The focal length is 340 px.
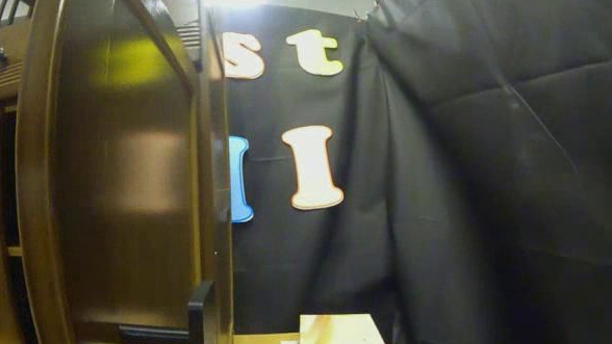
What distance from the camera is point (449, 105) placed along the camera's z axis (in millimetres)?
910

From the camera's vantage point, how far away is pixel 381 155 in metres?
1.190

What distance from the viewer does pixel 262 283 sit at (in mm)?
991

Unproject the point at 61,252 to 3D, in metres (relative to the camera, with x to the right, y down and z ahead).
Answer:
(-0.072, 0.026, 0.077)

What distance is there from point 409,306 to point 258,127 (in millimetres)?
802

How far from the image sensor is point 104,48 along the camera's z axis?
11.2 cm

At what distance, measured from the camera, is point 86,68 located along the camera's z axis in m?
0.098

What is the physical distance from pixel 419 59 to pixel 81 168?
1134 millimetres

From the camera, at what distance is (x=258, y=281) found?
98.7cm

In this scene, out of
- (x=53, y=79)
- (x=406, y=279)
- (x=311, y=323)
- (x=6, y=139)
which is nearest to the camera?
(x=53, y=79)

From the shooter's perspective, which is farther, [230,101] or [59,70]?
[230,101]

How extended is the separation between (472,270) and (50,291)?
0.912 meters

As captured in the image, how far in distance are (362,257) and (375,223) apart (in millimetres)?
132

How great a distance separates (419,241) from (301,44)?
97.8 centimetres

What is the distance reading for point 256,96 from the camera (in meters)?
1.135

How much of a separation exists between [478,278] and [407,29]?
3.038ft

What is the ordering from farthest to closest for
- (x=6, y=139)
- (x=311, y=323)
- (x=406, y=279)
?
(x=406, y=279) > (x=311, y=323) > (x=6, y=139)

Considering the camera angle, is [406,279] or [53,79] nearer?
[53,79]

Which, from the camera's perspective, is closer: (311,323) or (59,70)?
(59,70)

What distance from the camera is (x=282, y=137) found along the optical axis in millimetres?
1107

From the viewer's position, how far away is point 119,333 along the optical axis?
0.107m

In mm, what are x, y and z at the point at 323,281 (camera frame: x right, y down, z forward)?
(70, 402, 1054)

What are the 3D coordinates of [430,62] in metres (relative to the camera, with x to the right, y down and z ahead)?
(0.420, -0.401, 0.980)
